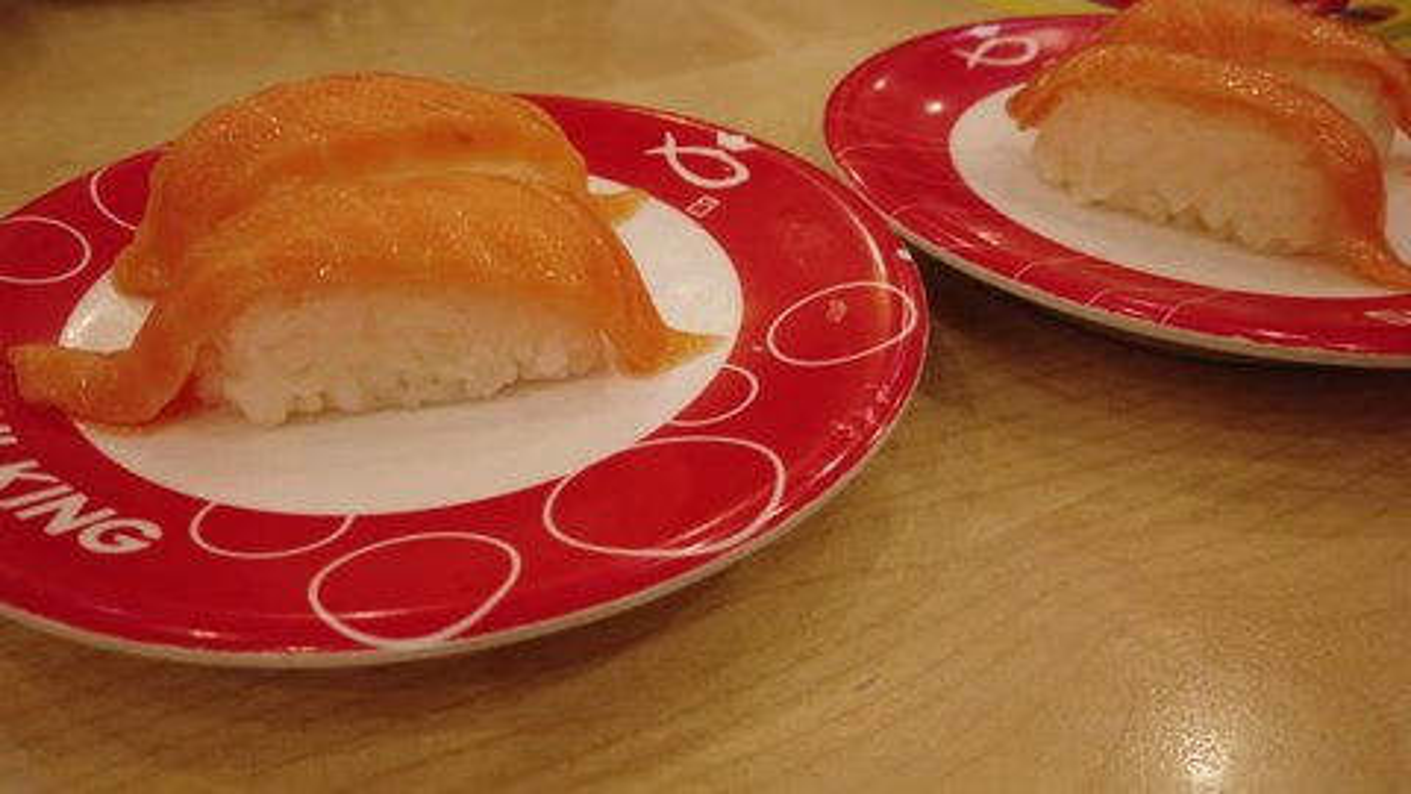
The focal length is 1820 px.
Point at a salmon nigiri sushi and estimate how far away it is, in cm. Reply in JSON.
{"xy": [374, 304], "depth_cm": 24.6}
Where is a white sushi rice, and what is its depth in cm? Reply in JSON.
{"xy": [386, 351], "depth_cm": 24.7}
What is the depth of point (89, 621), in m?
0.204
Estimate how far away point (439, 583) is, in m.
0.209
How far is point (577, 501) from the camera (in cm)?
22.5
